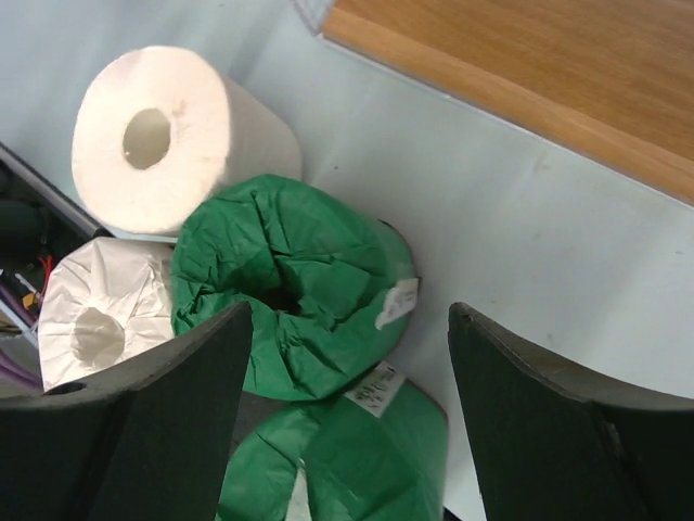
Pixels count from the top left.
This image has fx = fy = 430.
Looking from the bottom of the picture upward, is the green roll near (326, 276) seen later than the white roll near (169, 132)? No.
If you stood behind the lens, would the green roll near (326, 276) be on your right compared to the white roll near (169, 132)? Yes.
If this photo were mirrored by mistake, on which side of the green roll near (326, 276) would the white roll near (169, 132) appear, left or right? Right.
